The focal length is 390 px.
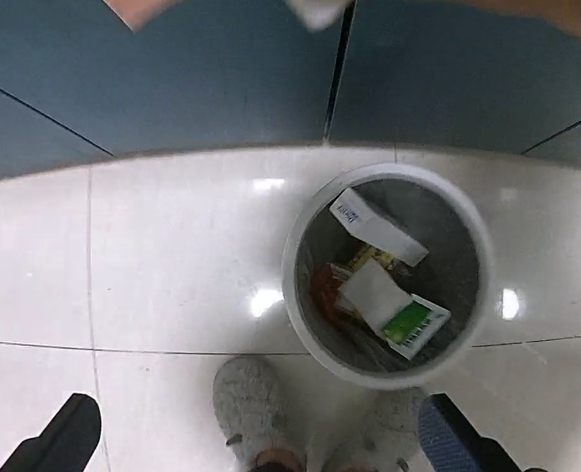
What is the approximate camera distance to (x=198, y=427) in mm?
589

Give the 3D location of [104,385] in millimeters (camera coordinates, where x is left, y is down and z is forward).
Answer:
(326, 258, 591)

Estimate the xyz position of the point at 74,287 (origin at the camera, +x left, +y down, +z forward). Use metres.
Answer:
(0.381, 0.083, 0.608)

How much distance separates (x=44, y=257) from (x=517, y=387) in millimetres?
914

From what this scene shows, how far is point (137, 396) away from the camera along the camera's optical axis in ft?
1.94

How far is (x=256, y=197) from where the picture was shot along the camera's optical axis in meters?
0.63

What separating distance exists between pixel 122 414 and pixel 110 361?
0.330ft

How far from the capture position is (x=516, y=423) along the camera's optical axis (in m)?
0.59

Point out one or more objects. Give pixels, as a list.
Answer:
- long white box (380, 225)
- white round bin (380, 377)
- green-and-white packet (415, 326)

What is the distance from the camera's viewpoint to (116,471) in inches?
22.66

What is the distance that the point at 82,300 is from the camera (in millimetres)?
606

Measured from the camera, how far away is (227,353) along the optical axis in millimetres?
604

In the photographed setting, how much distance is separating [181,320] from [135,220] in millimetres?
187

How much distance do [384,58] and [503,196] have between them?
469mm

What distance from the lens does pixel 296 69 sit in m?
0.31
